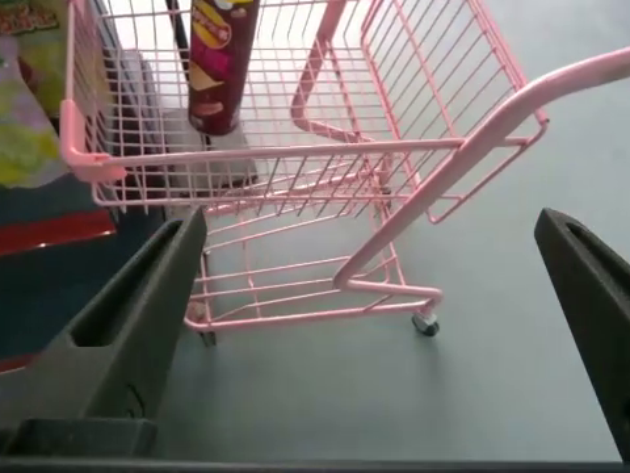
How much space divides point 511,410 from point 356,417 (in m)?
0.398

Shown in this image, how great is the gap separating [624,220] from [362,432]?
1104 mm

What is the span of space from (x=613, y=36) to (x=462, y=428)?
176.6cm

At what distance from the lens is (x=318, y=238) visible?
47.32 inches

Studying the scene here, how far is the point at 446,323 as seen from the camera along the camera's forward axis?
114.4 centimetres

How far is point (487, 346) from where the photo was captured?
112.9cm

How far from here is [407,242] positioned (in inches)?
48.37

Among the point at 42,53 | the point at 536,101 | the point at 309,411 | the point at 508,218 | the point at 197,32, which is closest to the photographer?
the point at 536,101

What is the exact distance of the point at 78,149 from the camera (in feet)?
1.329

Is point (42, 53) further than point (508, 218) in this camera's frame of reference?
No

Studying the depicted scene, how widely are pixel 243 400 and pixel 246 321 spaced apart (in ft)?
0.641

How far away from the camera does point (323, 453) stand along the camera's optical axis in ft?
3.163

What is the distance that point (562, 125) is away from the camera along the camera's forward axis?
1.495 metres

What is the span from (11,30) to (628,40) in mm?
2177

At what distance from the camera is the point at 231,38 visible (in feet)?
1.466

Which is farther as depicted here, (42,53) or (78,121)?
(42,53)

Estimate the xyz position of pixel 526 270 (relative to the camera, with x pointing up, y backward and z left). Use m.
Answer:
(-0.099, -1.240, -0.625)

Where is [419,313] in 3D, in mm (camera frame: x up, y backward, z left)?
(-196, -1083, -265)

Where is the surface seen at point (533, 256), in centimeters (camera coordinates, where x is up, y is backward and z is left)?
(-6.1, -125.5, -65.2)

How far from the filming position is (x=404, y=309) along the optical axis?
1003mm

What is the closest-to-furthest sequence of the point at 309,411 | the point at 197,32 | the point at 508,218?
the point at 197,32 → the point at 309,411 → the point at 508,218

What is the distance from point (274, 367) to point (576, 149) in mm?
1256

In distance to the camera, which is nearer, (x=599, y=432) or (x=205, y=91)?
(x=205, y=91)
